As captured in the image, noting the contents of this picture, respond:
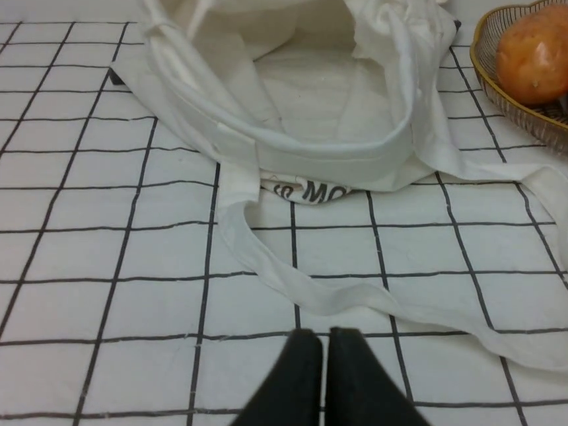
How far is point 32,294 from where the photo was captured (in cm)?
31.1

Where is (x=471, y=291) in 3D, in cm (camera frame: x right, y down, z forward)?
(9.9, 4.1, 30.9)

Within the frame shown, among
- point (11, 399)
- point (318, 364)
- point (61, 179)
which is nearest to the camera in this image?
point (318, 364)

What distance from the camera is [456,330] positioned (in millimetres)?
290

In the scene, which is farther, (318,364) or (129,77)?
(129,77)

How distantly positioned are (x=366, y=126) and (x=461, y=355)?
185 millimetres

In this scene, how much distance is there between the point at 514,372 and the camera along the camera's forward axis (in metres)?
0.27

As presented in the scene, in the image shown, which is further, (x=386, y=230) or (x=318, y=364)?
(x=386, y=230)

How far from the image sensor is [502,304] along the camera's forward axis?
0.30 m

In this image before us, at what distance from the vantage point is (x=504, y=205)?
361mm

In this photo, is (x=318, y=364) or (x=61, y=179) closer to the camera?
(x=318, y=364)

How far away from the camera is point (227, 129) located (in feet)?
1.15

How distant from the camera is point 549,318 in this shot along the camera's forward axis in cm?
29.5

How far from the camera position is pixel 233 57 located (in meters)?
0.43

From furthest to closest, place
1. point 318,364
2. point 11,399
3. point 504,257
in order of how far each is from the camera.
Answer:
point 504,257 → point 11,399 → point 318,364

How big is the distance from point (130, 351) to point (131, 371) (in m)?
0.01

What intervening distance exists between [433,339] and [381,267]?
0.05 meters

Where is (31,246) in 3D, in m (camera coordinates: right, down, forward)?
(-0.139, 0.019, 0.338)

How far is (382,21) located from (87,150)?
0.690 feet

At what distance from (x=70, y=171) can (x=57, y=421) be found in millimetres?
181

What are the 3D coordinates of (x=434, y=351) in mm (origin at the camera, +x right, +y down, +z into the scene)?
(72, 66, 281)

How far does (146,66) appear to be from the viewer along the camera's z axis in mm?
465

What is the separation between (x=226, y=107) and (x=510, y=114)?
0.634ft
